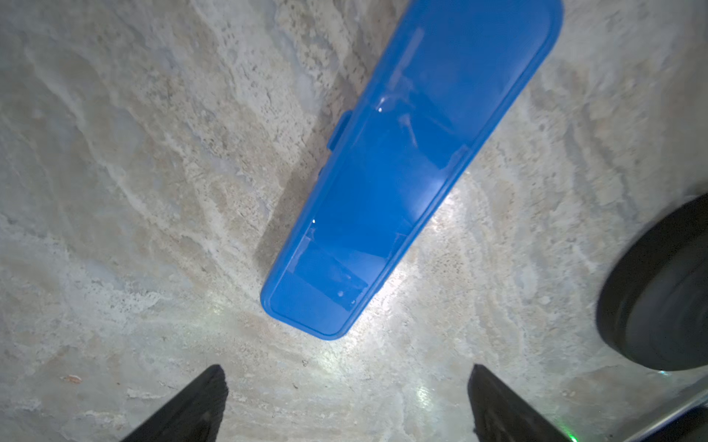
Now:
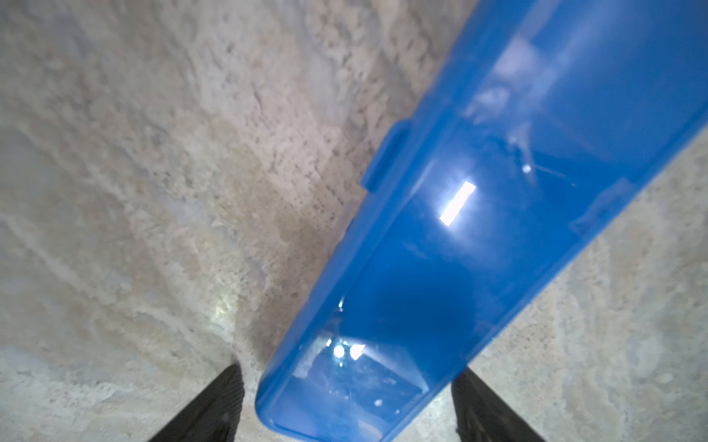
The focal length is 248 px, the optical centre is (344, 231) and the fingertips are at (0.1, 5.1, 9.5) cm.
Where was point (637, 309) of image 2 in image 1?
[514, 244]
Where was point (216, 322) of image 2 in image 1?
[234, 245]
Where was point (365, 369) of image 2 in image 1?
[331, 268]
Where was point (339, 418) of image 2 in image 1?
[315, 306]
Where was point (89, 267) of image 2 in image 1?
[154, 201]
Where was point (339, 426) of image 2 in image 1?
[315, 313]
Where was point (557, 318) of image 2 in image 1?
[463, 248]
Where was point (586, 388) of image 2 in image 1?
[491, 307]
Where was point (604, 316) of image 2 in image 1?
[494, 248]
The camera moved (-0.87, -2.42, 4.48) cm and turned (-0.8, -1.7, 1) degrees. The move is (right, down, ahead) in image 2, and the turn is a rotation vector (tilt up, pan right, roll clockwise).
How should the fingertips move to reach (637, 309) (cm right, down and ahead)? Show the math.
Match in image 1: (514, 244)
Lens distortion: small
With the camera's turn undone = (514, 244) rotated by (0.8, 1.7, -1) degrees = (525, 238)
Shift in x = 525 − 637 = -112 px
Pixels from centre = 525 − 344 = 181 px
Depth = (focal length × move right − pixels from centre × move ahead) ÷ shift = (248 × (-0.87) − 181 × 4.48) ÷ (-112) = (-215.76 − 810.88) ÷ (-112) = -1026.64 ÷ (-112) = 9.2 cm
Right of the camera ≈ 10.9 cm
Down from the camera ≈ 2.7 cm
From the fingertips = (right, down, depth) − fingertips = (10.9, 2.7, 9.2) − (0.1, 5.1, 9.5) = (10.8, -2.4, -0.3) cm
Is that point where the fingertips would close? no
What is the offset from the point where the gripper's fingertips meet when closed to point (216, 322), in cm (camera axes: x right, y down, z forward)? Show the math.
Match in image 1: (234, 245)
Lens distortion: small
With the camera's turn undone = (234, 245) rotated by (0.8, 1.7, -1) degrees = (243, 243)
Shift in y = 243 − 322 = -79 px
Pixels from centre = 243 − 231 = 12 px
Depth = (focal length × move down − pixels from centre × move ahead) ÷ shift = (248 × (-2.42) − 12 × 4.48) ÷ (-79) = (-600.16 − 53.76) ÷ (-79) = -653.92 ÷ (-79) = 8.3 cm
Right of the camera ≈ -4.3 cm
Down from the camera ≈ 2.8 cm
From the fingertips = (right, down, depth) − fingertips = (-4.3, 2.8, 8.3) − (0.1, 5.1, 9.5) = (-4.4, -2.3, -1.2) cm
Is that point where the fingertips would close? no
